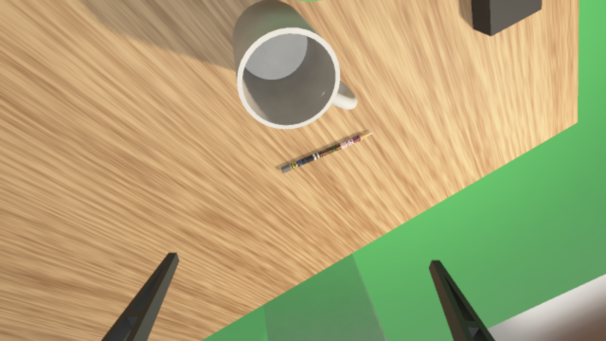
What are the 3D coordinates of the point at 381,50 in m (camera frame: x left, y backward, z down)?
(-0.075, -0.289, -0.115)

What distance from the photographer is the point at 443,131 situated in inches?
14.57

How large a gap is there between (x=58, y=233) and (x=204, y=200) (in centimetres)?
16.4

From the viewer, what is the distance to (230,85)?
0.279m

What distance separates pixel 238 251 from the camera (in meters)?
0.428

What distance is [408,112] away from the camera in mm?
341

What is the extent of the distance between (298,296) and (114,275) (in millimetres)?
1224

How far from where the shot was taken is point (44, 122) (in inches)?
10.38

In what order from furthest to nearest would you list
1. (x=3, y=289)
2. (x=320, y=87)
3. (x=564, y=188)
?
(x=564, y=188), (x=3, y=289), (x=320, y=87)

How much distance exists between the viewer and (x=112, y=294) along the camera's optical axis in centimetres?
42.6

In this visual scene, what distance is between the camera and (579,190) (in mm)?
2166

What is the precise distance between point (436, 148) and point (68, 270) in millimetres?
490

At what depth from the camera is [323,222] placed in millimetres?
428

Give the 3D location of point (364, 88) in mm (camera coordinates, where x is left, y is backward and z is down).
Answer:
(-63, -310, -84)

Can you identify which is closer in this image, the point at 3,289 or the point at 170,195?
the point at 170,195

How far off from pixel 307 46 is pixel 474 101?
217 mm

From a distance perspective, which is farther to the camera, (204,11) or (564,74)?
(564,74)
